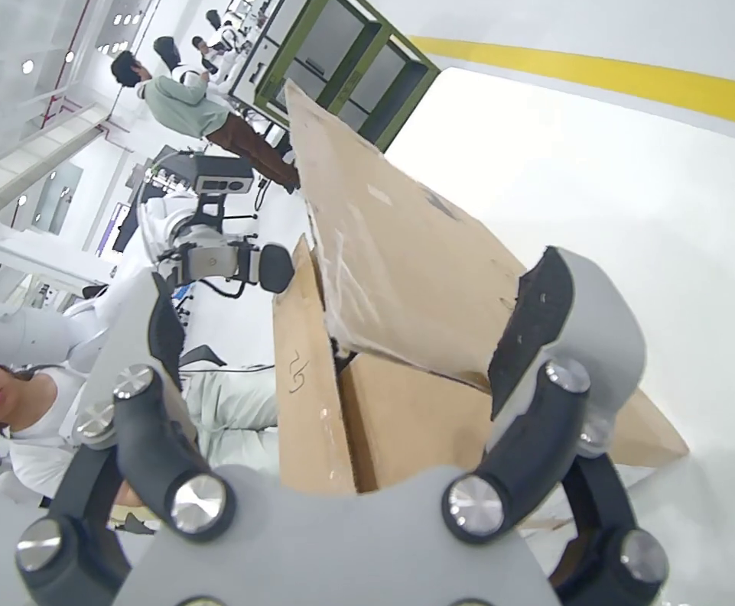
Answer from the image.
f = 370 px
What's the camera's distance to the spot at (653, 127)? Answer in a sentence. Relative to the camera, the spot at (653, 127) sits at a depth of 0.306 metres.
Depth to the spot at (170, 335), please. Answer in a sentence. The z-distance from the camera to the spot at (170, 335) is 0.097 metres.
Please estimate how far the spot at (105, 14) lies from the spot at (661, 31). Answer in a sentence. The distance separating the spot at (105, 14) and the spot at (661, 31) is roughly 6.545 metres.
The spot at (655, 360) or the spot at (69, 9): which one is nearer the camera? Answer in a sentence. Of the spot at (655, 360) and the spot at (69, 9), the camera is closer to the spot at (655, 360).
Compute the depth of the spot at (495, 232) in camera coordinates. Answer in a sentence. The camera is separated from the spot at (495, 232) by 0.416 metres.
